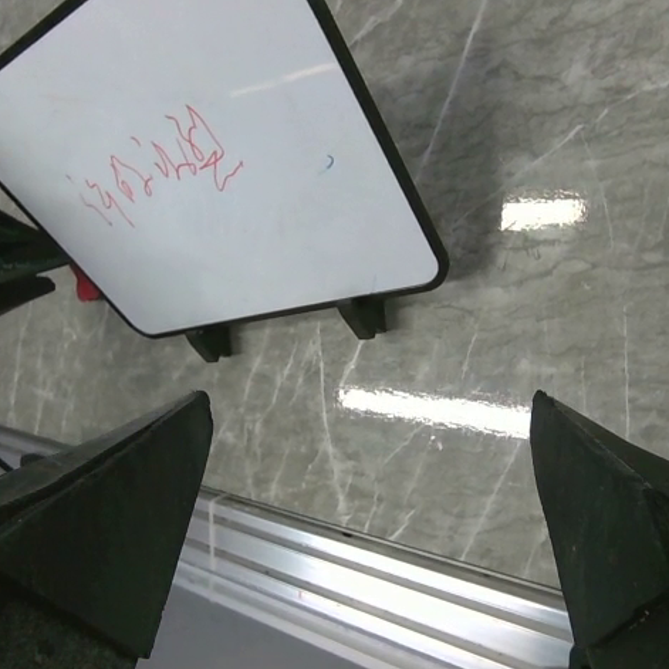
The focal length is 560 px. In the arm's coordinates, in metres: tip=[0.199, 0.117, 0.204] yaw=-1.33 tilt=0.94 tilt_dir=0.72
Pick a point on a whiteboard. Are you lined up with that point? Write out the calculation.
Whiteboard: pixel (198, 144)
Going straight down, the gripper lands at: (569, 347)
Offset right in the image ~ -0.175 m
Offset up in the image ~ 0.113 m
Image right, in the arm's axes = (cos(yaw), sin(yaw)) = (cos(-1.33), sin(-1.33)) = (0.238, -0.971)
Image up, in the arm's axes = (-sin(yaw), cos(yaw)) = (0.971, 0.238)
Move = offset right * image right + offset up * image up = -0.175 * (0.238, -0.971) + 0.113 * (0.971, 0.238) = (0.068, 0.197) m
Target = tip + move = (0.199, 0.117) + (0.068, 0.197) = (0.267, 0.314) m
Length of the move = sqrt(0.068**2 + 0.197**2) = 0.208 m
Lined up (within 0.02 m)? 0.208 >= 0.02, so no
